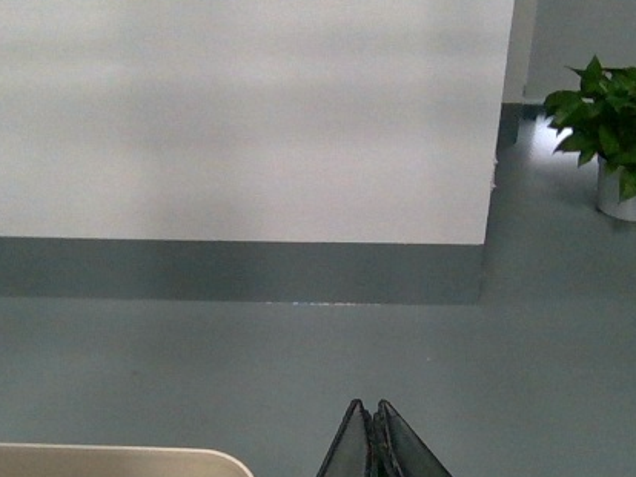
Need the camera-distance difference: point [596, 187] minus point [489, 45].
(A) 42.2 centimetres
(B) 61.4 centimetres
B

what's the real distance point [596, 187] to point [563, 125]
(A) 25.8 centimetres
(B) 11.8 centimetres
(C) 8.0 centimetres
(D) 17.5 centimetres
A

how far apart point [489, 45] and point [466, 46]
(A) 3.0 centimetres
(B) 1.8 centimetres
A

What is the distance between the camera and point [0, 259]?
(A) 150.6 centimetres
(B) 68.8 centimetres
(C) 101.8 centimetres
C

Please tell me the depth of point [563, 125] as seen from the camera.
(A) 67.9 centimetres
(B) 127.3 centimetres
B

